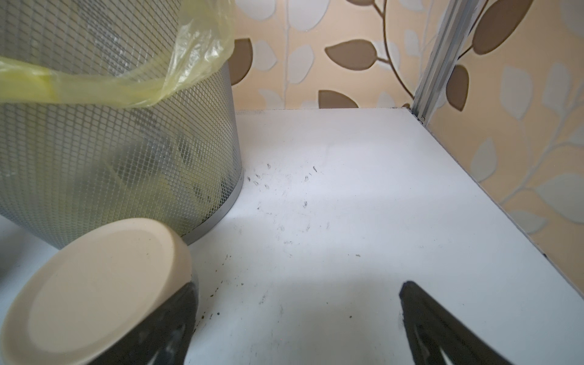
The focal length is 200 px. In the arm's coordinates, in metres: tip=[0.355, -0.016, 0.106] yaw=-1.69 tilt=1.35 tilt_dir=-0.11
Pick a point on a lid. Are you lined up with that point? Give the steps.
Lid: at (94, 284)
Spot straight below the gripper: (298, 353)
Error right in the picture ≈ -0.116 m
Error up in the picture ≈ 0.011 m
Picture right, in the arm's axes = (cos(yaw), sin(yaw)) = (cos(-1.69), sin(-1.69)) = (-0.119, -0.993)
Picture up, in the arm's axes = (-sin(yaw), cos(yaw)) = (0.993, -0.119)
Move = error right × picture right + error up × picture up = -0.116 × (-0.119, -0.993) + 0.011 × (0.993, -0.119) = (0.025, 0.114) m
Target = tip + move = (0.355, -0.016) + (0.025, 0.114) = (0.380, 0.098) m
Distance to move = √(0.025² + 0.114²) = 0.117 m
Lined up (within 0.02 m)? 0.117 ≥ 0.02, so no
